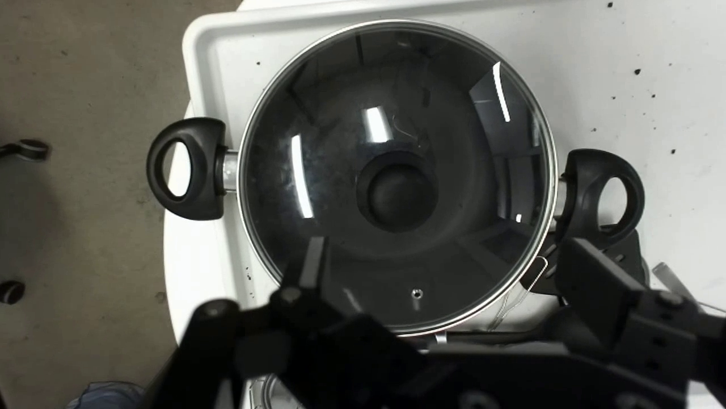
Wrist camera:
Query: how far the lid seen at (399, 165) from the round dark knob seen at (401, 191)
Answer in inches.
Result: 0.7 in.
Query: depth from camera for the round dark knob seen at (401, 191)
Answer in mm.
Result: 279 mm.
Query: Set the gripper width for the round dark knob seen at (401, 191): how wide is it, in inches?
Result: 1.8 in.
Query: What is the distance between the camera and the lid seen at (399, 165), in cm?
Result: 28.2 cm.
